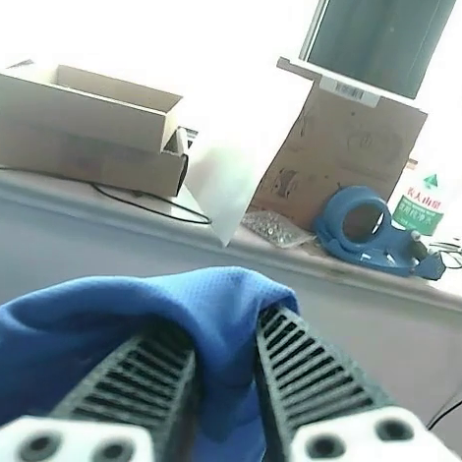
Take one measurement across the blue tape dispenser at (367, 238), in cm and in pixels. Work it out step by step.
Physical size ≈ 14.1 cm
Endpoints: (328, 200), (406, 276)
Size in pixels = √((406 − 328)² + (276 − 200)²) = 109 px
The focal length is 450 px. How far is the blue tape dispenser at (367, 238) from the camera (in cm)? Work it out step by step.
Depth = focal length × physical size / size in pixels = 450 × 14.1 / 109 = 58.2 cm
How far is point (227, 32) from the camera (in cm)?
80.8
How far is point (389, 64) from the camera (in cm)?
76.1
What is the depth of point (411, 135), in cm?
60.1
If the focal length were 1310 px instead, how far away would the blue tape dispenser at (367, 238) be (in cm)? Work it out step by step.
Depth = focal length × physical size / size in pixels = 1310 × 14.1 / 109 = 169.5 cm
